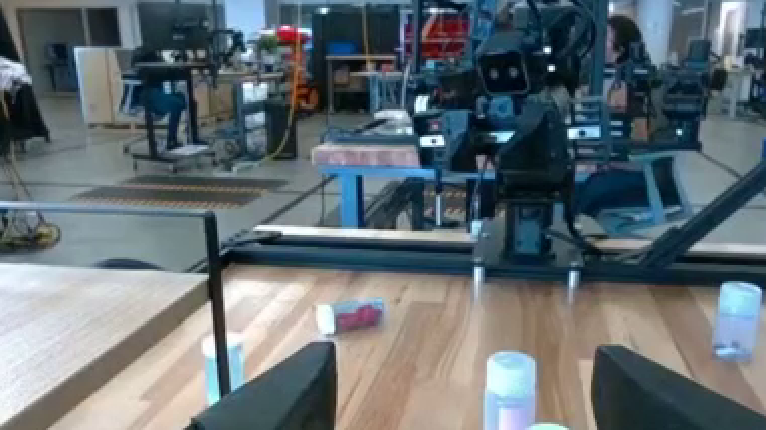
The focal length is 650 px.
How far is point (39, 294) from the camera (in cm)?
30.4
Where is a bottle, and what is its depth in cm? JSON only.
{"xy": [509, 366], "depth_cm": 41.8}
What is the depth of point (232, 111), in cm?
478.1
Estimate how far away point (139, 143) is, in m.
4.951
